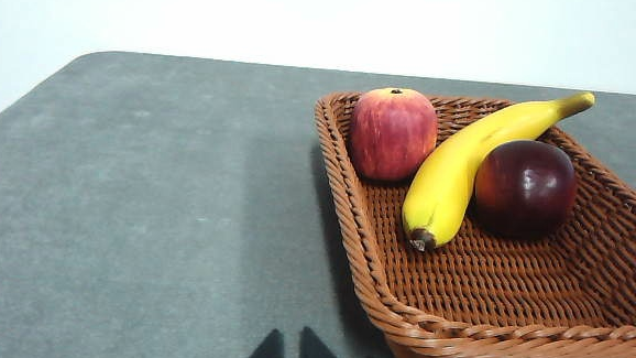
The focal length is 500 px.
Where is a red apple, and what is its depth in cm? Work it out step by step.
Pixel: (393, 133)
Endpoints: (393, 88), (393, 181)
Span in pixels = 181 - 88 = 93 px
Physical span ≈ 7.2 cm
Distance = focal length × physical span / span in pixels = 500 × 7.2 / 93 = 38.7 cm
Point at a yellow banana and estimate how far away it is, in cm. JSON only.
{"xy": [471, 161], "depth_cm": 36.2}
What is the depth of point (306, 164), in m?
0.451
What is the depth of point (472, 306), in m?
0.295
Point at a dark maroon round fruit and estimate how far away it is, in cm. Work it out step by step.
Pixel: (526, 186)
Endpoints: (520, 238), (530, 141)
Span in pixels = √((530 - 520)² + (238 - 141)²) = 98 px
Physical span ≈ 6.5 cm
Distance = focal length × physical span / span in pixels = 500 × 6.5 / 98 = 33.2 cm
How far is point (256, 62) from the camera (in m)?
0.702
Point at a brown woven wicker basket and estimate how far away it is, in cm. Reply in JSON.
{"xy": [504, 334], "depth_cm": 20.6}
